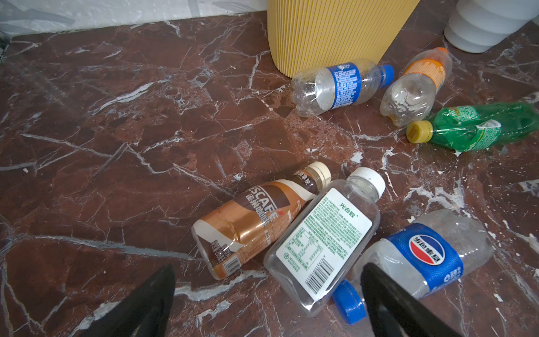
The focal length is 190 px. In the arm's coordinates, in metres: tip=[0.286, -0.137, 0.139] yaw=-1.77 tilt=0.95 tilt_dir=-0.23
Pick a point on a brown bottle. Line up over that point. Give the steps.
Brown bottle: pixel (234, 232)
Spot straight below the gripper: (261, 276)
Error right in the picture ≈ -0.025 m
Error up in the picture ≈ 0.032 m
Picture right, in the arm's axes = (cos(yaw), sin(yaw)) = (cos(-1.77), sin(-1.77)) = (-0.198, -0.980)
Picture up, in the arm's axes = (-sin(yaw), cos(yaw)) = (0.980, -0.198)
Move = error right × picture right + error up × picture up = -0.025 × (-0.198, -0.980) + 0.032 × (0.980, -0.198) = (0.036, 0.018) m
Target = tip + move = (0.286, -0.137) + (0.036, 0.018) = (0.322, -0.119) m
Distance to move = √(0.036² + 0.018²) = 0.040 m
Lined up to begin with (within 0.02 m)? 0.040 ≥ 0.02, so no
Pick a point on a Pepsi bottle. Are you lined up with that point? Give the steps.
Pepsi bottle: pixel (440, 248)
Spot straight below the gripper: (261, 276)
Error right in the picture ≈ 0.163 m
Error up in the picture ≈ 0.020 m
Picture right, in the arm's axes = (cos(yaw), sin(yaw)) = (cos(-1.77), sin(-1.77)) = (-0.198, -0.980)
Picture up, in the arm's axes = (-sin(yaw), cos(yaw)) = (0.980, -0.198)
Move = error right × picture right + error up × picture up = 0.163 × (-0.198, -0.980) + 0.020 × (0.980, -0.198) = (-0.013, -0.164) m
Target = tip + move = (0.286, -0.137) + (-0.013, -0.164) = (0.273, -0.301) m
Distance to move = √((-0.013)² + (-0.164)²) = 0.165 m
Lined up (within 0.02 m)? 0.165 ≥ 0.02, so no
